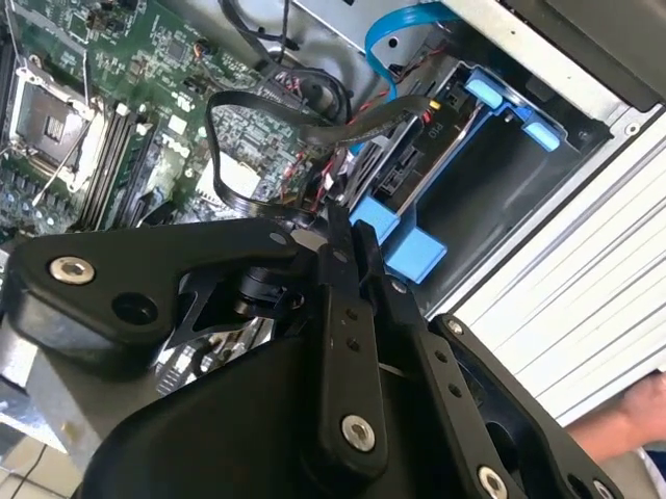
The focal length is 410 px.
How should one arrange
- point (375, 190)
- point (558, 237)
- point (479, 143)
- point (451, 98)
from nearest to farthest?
point (451, 98), point (375, 190), point (479, 143), point (558, 237)

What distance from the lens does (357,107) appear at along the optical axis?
32.2cm

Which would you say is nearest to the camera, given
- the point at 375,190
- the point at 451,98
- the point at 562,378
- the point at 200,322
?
the point at 200,322

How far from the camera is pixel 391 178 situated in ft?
0.670

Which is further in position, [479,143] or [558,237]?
[558,237]

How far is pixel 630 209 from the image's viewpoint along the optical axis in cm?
33.1

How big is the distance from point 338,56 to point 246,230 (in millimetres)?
247

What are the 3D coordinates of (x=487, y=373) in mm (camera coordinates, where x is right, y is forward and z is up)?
(39, 103, -32)

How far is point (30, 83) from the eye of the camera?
1.129 feet

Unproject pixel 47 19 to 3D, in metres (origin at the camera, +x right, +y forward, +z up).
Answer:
(-0.205, 0.294, 0.165)

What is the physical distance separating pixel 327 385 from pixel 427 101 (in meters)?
0.144

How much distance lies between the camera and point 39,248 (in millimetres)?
70

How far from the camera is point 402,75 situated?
0.229 metres

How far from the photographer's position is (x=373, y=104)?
0.308 meters

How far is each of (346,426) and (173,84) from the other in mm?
336

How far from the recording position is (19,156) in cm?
38.1

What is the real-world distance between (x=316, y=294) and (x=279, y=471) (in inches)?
1.80

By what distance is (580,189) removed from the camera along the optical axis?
0.178m

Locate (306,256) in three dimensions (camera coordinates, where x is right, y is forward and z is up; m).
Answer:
(-0.007, 0.124, -0.003)

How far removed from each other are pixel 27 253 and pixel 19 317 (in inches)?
0.43

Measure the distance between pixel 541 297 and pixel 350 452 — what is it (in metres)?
0.374

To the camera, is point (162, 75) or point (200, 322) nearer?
point (200, 322)

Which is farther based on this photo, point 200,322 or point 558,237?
point 558,237
